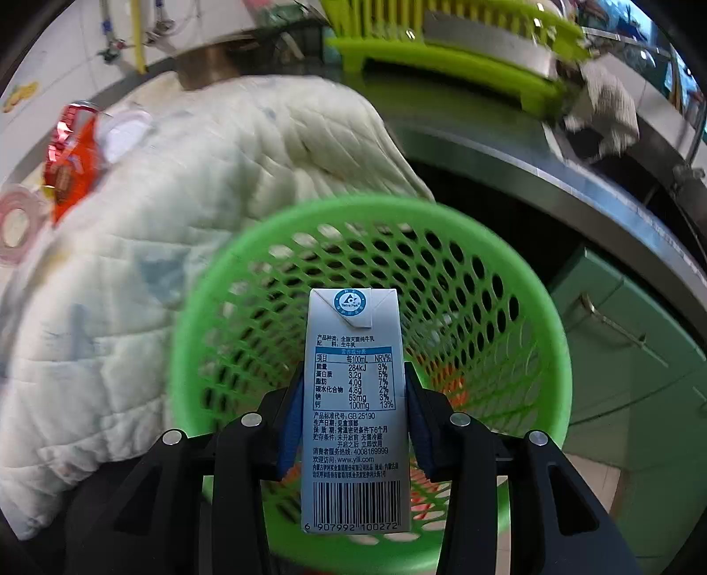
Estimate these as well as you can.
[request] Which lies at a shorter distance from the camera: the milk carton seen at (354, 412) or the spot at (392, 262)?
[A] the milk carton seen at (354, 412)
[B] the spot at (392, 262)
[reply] [A] the milk carton seen at (354, 412)
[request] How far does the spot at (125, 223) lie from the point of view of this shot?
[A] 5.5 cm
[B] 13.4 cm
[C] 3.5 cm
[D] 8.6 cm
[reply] [B] 13.4 cm
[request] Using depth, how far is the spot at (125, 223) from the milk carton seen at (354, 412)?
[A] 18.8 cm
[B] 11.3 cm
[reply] [A] 18.8 cm
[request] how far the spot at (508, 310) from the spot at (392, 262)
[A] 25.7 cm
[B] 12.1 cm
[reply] [B] 12.1 cm
